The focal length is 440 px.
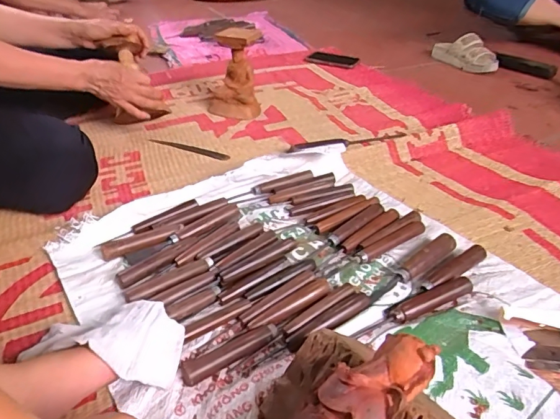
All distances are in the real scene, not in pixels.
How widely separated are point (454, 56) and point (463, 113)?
0.386m

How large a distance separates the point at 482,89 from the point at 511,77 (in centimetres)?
10.4

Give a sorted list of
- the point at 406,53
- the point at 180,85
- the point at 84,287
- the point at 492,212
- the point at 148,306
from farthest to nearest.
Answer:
the point at 406,53 > the point at 180,85 > the point at 492,212 > the point at 84,287 > the point at 148,306

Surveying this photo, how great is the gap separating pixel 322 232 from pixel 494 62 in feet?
2.903

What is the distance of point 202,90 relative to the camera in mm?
1146

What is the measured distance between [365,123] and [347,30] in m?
0.855

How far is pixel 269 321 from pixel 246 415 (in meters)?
0.113

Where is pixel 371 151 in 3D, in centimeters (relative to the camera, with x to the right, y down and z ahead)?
(16.6, -10.5, 79.7)

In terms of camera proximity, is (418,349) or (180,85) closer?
(418,349)

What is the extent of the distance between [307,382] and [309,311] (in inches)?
4.46

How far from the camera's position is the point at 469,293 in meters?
0.526

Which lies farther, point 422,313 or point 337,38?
point 337,38

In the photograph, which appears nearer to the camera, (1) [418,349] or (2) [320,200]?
(1) [418,349]

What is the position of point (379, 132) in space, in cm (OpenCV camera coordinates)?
(20.4, -15.8, 90.1)

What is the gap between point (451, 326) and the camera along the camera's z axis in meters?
0.482

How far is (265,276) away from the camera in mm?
551

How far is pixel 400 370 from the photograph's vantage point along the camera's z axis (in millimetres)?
326

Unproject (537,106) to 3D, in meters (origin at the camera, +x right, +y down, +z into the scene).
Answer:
(0.581, -0.231, 0.991)

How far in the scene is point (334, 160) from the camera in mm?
741

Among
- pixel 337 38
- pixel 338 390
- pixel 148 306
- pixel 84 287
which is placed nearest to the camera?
pixel 338 390

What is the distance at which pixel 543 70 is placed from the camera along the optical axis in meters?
1.155

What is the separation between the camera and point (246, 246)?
59.4 cm

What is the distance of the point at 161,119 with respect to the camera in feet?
3.202
